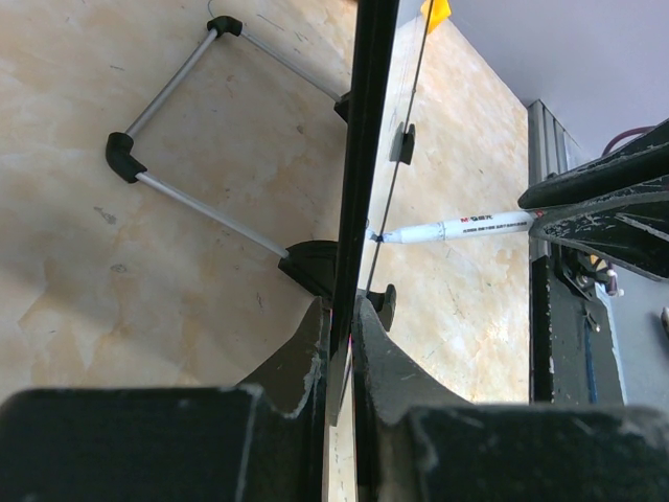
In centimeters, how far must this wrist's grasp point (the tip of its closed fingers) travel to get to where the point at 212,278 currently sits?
9.8

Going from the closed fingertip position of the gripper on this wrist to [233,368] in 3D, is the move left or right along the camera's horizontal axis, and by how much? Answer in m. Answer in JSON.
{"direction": "left", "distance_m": 0.050}

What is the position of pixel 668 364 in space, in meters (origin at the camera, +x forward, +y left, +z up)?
(0.585, -0.443, -0.151)

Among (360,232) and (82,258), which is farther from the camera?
(82,258)

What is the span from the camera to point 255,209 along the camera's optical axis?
0.856 feet

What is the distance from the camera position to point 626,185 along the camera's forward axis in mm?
201

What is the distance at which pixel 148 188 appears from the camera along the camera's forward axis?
22.4 centimetres

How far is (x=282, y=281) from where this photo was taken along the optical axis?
251mm

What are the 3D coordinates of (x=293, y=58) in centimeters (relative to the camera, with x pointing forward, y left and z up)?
(35.1, 3.2, 15.0)

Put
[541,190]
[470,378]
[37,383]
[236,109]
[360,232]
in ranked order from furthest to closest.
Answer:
[470,378] → [236,109] → [541,190] → [37,383] → [360,232]

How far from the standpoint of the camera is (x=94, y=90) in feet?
0.748

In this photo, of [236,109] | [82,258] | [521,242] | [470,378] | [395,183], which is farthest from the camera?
[521,242]

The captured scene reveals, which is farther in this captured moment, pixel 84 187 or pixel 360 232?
pixel 84 187

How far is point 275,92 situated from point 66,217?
0.174 meters

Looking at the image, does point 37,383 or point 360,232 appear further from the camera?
point 37,383

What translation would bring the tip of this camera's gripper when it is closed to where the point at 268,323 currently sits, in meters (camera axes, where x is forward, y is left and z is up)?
(0.084, 0.037, -0.018)

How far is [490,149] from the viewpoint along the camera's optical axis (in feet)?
1.746

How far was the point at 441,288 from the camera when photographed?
13.54 inches

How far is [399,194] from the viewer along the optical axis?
14.29 inches

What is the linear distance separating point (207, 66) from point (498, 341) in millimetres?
295

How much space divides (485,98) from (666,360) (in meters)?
0.421

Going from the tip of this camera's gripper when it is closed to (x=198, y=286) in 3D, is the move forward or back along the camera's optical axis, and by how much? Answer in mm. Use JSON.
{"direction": "forward", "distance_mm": 69}

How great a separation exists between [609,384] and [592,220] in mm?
316

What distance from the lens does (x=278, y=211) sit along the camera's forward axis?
0.271 m

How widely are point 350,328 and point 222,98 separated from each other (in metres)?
0.213

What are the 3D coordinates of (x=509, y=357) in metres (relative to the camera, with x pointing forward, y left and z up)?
(0.361, -0.141, -0.086)

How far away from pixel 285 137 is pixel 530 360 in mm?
272
